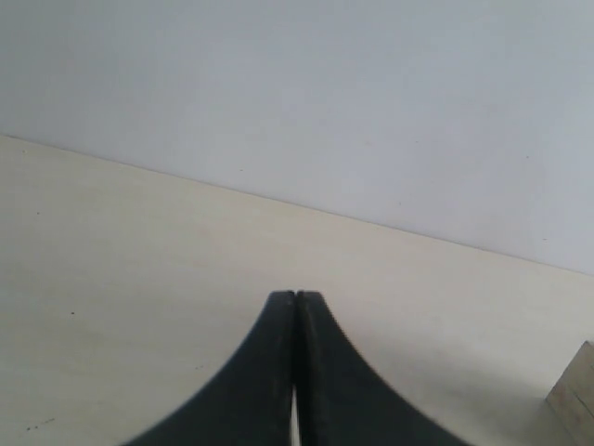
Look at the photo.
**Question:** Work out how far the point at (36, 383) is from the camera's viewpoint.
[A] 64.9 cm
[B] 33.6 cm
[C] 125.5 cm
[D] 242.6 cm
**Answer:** [B] 33.6 cm

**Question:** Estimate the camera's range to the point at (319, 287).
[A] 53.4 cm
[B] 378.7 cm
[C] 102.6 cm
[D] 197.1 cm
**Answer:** [A] 53.4 cm

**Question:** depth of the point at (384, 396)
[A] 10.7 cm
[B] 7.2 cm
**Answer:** [B] 7.2 cm

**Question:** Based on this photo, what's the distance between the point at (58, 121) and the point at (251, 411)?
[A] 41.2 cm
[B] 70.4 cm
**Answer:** [B] 70.4 cm

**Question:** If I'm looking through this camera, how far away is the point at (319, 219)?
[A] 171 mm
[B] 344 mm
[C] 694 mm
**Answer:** [C] 694 mm

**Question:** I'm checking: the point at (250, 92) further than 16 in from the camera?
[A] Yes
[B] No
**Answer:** [A] Yes

